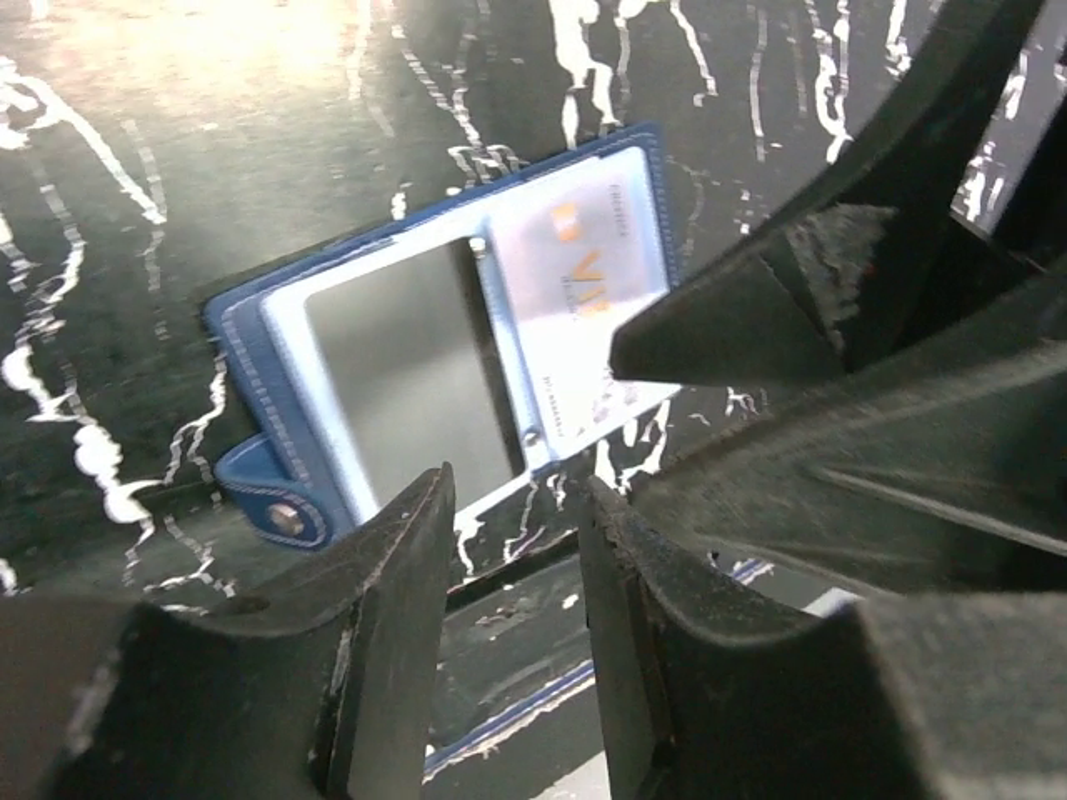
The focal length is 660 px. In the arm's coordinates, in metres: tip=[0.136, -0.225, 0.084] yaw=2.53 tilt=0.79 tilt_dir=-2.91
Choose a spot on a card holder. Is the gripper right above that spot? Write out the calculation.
Card holder: at (452, 357)
Going straight down, the gripper lands at: (404, 415)
Offset right in the image ≈ 0.017 m
Offset up in the image ≈ 0.016 m
Image right, in the arm's axes = (cos(yaw), sin(yaw)) = (cos(2.53), sin(2.53)) = (-0.819, 0.574)
Image up, in the arm's axes = (-sin(yaw), cos(yaw)) = (-0.574, -0.819)
Move = offset right × image right + offset up × image up = 0.017 × (-0.819, 0.574) + 0.016 × (-0.574, -0.819) = (-0.023, -0.003) m
Target = tip + move = (0.136, -0.225) + (-0.023, -0.003) = (0.113, -0.228) m
Distance to move = √((-0.023)² + (-0.003)²) = 0.023 m
Lined up (within 0.02 m)? 0.023 ≥ 0.02, so no
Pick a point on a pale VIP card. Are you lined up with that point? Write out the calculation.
Pale VIP card: at (584, 275)
Going straight down, the gripper lands at: (404, 415)
Offset right in the image ≈ 0.066 m
Offset up in the image ≈ 0.038 m
Image right, in the arm's axes = (cos(yaw), sin(yaw)) = (cos(2.53), sin(2.53)) = (-0.819, 0.574)
Image up, in the arm's axes = (-sin(yaw), cos(yaw)) = (-0.574, -0.819)
Move = offset right × image right + offset up × image up = 0.066 × (-0.819, 0.574) + 0.038 × (-0.574, -0.819) = (-0.076, 0.007) m
Target = tip + move = (0.136, -0.225) + (-0.076, 0.007) = (0.060, -0.218) m
Distance to move = √((-0.076)² + 0.007²) = 0.076 m
Lined up (within 0.02 m)? 0.076 ≥ 0.02, so no
